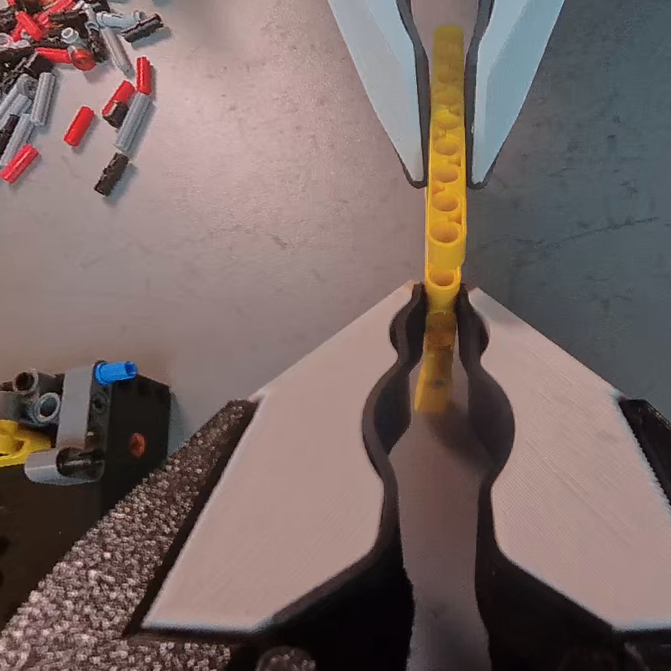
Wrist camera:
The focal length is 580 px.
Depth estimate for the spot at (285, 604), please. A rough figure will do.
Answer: About 67 millimetres from the camera.
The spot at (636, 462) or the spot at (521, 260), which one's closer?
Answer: That's the spot at (636, 462).
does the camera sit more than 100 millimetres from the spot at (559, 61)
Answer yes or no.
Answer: Yes
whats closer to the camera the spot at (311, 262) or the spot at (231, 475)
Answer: The closer one is the spot at (231, 475).
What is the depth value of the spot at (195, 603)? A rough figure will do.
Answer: 70 millimetres.
